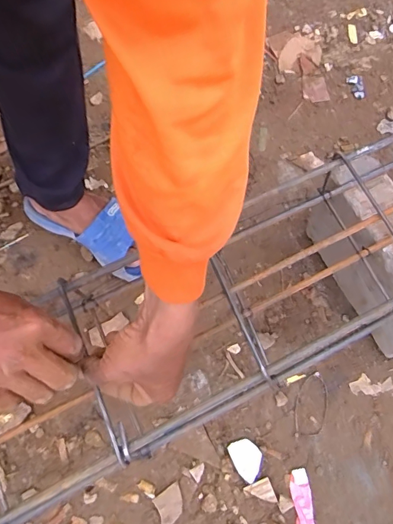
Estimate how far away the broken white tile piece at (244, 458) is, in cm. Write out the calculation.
Endpoints: (232, 441), (255, 481)
Actual span ≈ 6.6 cm
Span in the image = sqrt((255 - 232)^2 + (481 - 441)^2) = 46 px
Focal length ≈ 420 px
Distance = focal length * actual span / span in the image = 420 * 6.6 / 46 = 60.3 cm
